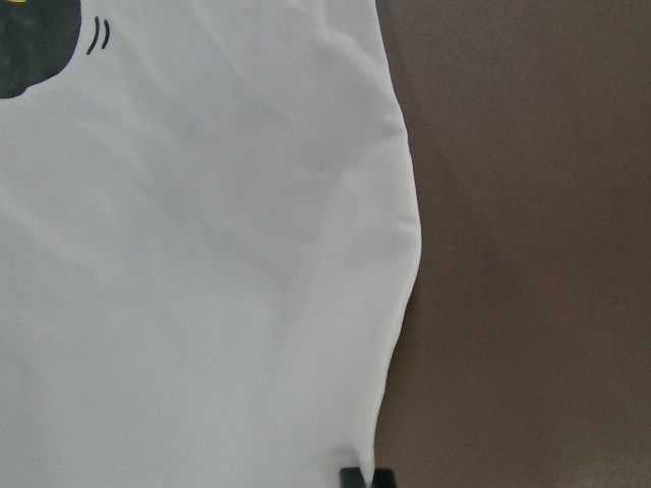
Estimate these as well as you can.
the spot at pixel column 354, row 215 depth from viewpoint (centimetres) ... 23.5
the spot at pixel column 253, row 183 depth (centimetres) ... 24.7
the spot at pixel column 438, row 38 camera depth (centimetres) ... 23.0
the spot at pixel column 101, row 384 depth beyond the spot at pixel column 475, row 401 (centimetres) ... 4.0
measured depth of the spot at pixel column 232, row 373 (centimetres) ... 24.6
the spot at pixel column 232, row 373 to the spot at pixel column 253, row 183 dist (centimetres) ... 10.0
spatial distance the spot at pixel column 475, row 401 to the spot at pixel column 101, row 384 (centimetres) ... 19.9
